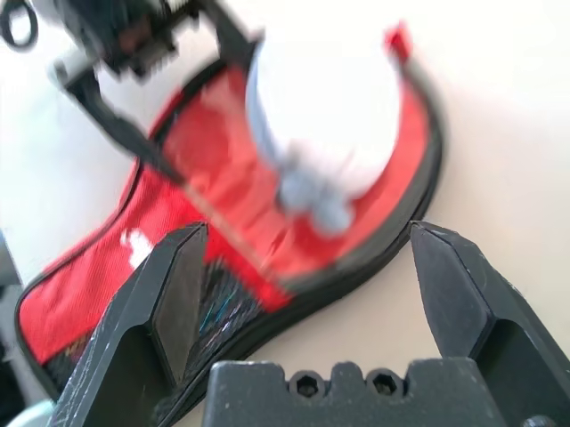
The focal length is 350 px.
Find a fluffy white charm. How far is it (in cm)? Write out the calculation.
Pixel: (323, 100)
Edges: (251, 130), (395, 140)
Span in the image = sqrt((395 - 251)**2 + (140 - 130)**2) = 144 px
Real span ~ 6.8 cm
Distance = focal length * real span / span in the image = 350 * 6.8 / 144 = 16.5 cm
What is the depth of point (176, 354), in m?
0.086
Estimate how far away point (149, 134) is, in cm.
23.5
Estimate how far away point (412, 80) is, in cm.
22.3
